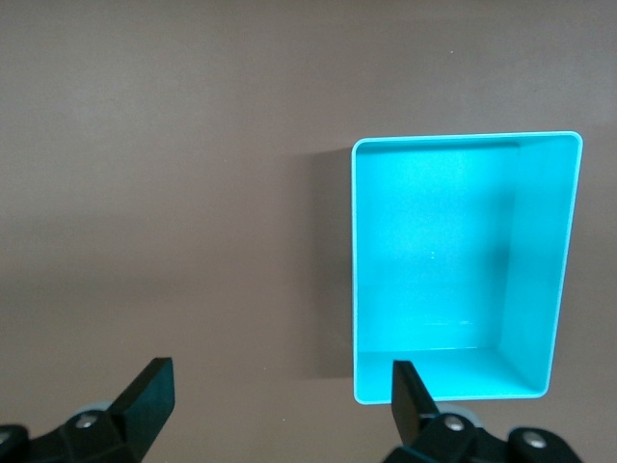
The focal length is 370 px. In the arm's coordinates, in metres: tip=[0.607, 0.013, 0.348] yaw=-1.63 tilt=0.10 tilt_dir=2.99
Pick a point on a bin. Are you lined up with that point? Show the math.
Bin: pixel (433, 251)
Spot straight below the gripper: (302, 221)
Gap right in the picture ~ 0.180 m
Gap up in the picture ~ -0.043 m
Picture right, in the arm's axes = (cos(yaw), sin(yaw)) = (cos(-1.63), sin(-1.63)) = (-0.059, -0.998)
Picture up, in the arm's axes = (-sin(yaw), cos(yaw)) = (0.998, -0.059)
Move = gap right * picture right + gap up * picture up = 0.180 * (-0.059, -0.998) + (-0.043) * (0.998, -0.059) = (-0.054, -0.177) m
Goal = tip + move = (0.607, 0.013) + (-0.054, -0.177) = (0.553, -0.164) m
Length of the move = sqrt((-0.054)**2 + (-0.177)**2) = 0.185 m
Lined up (within 0.02 m)? 0.185 >= 0.02, so no
